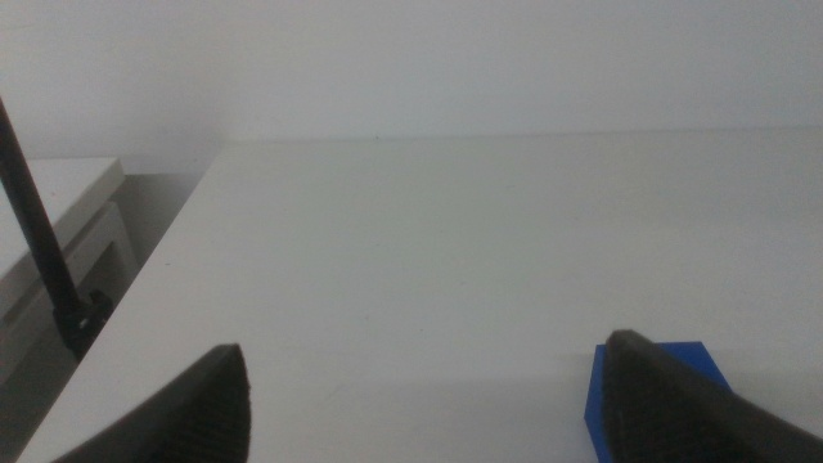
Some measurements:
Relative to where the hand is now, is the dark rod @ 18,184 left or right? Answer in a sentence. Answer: To center on the dark rod @ 18,184, the arm must translate left.
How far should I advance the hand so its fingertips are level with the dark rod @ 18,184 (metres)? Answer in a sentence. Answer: In the gripper's forward direction, the gap from the tips to the dark rod @ 18,184 measures 0.283 m.
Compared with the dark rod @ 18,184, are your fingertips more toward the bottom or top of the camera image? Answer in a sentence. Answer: The fingertips are nearer the bottom of the camera image than the dark rod @ 18,184.
